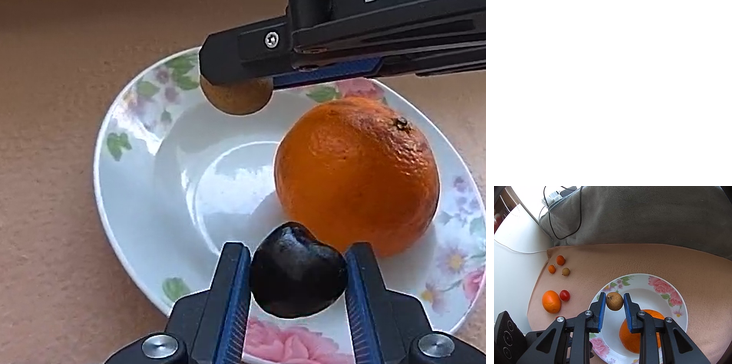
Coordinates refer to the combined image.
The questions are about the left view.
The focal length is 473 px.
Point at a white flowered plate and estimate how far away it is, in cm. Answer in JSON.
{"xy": [142, 178], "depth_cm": 18.3}
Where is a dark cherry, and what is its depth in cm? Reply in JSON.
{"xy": [297, 272], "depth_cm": 11.3}
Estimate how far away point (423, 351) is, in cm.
7.6
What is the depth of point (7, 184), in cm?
17.8
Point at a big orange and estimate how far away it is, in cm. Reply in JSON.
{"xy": [356, 185], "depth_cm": 17.7}
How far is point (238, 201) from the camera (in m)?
0.21
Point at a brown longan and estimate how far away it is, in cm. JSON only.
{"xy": [235, 95], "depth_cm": 17.2}
